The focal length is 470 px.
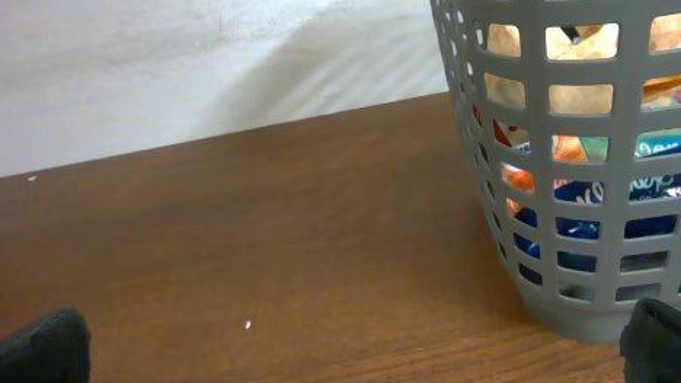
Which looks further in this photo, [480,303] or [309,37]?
[309,37]

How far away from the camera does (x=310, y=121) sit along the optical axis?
0.620 metres

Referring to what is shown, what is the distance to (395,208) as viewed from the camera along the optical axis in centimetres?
42.1

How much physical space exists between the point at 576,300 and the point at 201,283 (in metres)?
0.282

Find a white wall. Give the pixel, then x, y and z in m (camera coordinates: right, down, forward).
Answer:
(134, 5), at (-0.239, -0.218, 0.560)

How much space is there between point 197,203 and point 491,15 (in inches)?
15.92

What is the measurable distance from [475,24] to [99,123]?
0.591 m

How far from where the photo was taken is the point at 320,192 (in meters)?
0.470

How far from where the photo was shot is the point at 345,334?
0.317 meters

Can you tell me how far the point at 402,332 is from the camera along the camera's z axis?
0.307 meters

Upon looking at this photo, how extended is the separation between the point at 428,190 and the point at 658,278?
0.744 feet

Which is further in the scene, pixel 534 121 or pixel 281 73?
pixel 281 73

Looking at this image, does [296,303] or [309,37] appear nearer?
[296,303]

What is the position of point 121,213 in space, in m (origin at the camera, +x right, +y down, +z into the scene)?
(-0.233, 0.023, 0.528)

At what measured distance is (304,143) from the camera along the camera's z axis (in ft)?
1.867

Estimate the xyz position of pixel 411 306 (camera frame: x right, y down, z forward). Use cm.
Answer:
(4.9, 7.8, 32.4)

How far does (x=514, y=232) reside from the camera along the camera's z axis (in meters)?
0.250

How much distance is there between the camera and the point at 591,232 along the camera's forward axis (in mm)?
224
